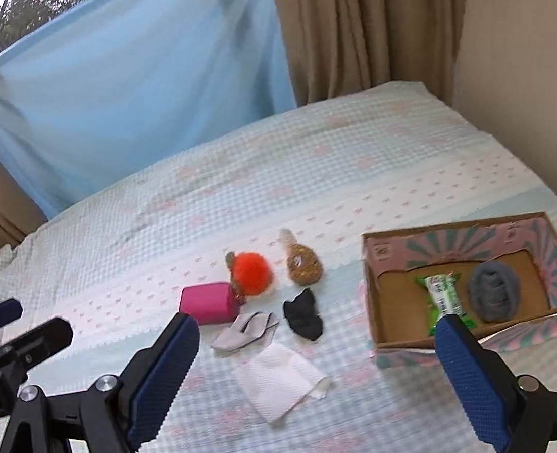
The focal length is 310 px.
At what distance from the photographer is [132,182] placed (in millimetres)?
857

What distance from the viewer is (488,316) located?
0.354m

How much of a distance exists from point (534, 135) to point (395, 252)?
0.613 m

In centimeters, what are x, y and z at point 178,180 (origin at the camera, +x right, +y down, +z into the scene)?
(-26.2, -11.9, 77.5)

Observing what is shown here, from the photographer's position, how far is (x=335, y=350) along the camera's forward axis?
43.6 cm

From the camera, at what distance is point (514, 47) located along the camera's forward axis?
1.770 ft

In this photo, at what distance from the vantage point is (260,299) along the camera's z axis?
20.70 inches

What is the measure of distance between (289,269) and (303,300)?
2.37 inches

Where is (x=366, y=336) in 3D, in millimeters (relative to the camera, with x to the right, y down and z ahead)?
(130, 168, 435)

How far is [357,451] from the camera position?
32.3 cm

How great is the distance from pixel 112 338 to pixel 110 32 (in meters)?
0.898

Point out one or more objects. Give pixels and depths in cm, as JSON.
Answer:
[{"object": "black sock", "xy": [304, 320], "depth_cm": 46.5}, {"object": "blue sheet", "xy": [137, 80], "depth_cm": 89.5}, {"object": "open cardboard box", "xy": [374, 297], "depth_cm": 40.1}, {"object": "rolled grey sock", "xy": [493, 292], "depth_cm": 34.9}, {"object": "pale grey sock", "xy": [243, 330], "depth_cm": 48.6}, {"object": "pink block", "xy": [208, 305], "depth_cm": 49.9}]

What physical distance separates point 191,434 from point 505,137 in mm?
1068

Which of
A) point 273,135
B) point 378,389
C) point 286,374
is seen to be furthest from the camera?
point 273,135

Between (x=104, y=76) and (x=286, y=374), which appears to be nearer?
(x=286, y=374)

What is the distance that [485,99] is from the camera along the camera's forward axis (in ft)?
2.474

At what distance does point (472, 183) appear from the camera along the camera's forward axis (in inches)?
21.97

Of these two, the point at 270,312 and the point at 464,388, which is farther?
the point at 270,312
